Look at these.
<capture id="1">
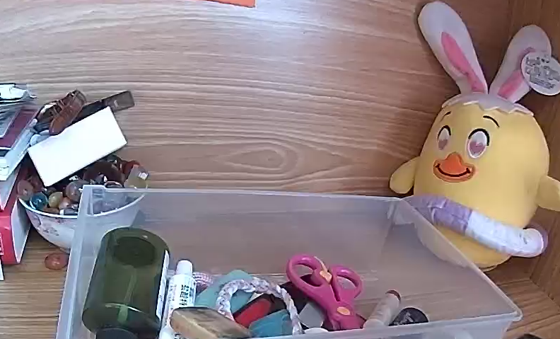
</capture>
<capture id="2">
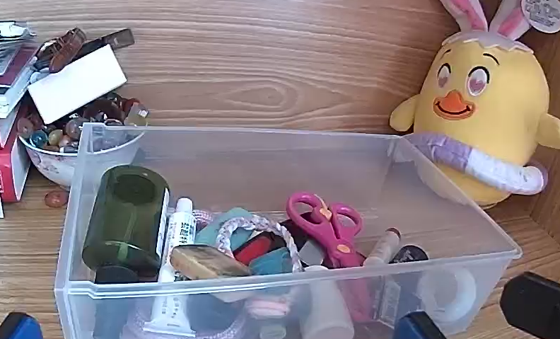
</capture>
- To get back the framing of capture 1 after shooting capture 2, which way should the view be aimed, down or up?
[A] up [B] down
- [A]
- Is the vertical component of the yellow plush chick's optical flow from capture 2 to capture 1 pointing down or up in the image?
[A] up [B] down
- [B]
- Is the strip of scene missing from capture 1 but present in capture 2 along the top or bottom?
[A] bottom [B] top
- [A]
